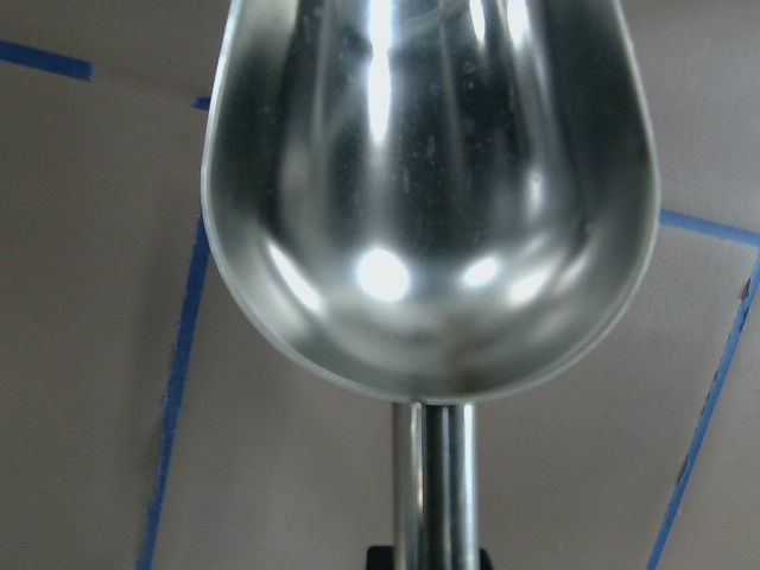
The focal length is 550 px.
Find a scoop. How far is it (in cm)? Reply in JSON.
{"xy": [431, 196], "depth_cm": 16.1}
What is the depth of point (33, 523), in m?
0.337
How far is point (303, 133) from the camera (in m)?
0.164
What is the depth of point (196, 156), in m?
0.313
